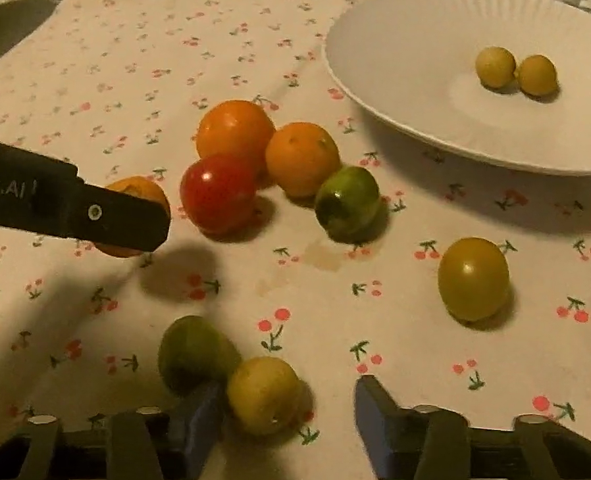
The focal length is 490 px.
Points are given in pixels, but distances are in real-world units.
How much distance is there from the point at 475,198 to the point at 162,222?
0.148 meters

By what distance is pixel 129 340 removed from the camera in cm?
19.7

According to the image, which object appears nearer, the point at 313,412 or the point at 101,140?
the point at 313,412

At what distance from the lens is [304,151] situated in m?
0.225

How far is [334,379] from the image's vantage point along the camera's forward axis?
17.4 cm

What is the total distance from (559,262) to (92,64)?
398 millimetres

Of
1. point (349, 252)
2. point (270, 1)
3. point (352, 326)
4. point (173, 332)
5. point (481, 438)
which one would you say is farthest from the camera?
point (270, 1)

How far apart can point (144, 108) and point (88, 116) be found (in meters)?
0.048

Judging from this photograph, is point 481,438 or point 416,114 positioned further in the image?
point 416,114

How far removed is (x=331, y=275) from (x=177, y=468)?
0.129 metres

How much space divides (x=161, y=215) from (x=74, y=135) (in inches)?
8.28

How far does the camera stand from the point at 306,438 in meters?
0.160

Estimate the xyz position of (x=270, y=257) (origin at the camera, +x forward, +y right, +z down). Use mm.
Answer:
(219, -11, 8)

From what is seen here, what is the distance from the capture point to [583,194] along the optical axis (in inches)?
8.64

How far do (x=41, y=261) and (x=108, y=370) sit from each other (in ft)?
0.288

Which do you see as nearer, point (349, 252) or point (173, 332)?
point (173, 332)

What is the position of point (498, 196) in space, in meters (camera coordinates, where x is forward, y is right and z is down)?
(0.225, 0.099, -0.022)

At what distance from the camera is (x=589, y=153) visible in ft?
0.682

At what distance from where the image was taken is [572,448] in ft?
0.239

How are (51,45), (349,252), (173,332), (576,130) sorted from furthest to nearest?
(51,45) → (576,130) → (349,252) → (173,332)

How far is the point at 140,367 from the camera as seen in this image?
0.187 m

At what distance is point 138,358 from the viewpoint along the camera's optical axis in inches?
7.49

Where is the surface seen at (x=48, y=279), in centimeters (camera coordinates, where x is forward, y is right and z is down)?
(22.7, -12.6, 1.9)
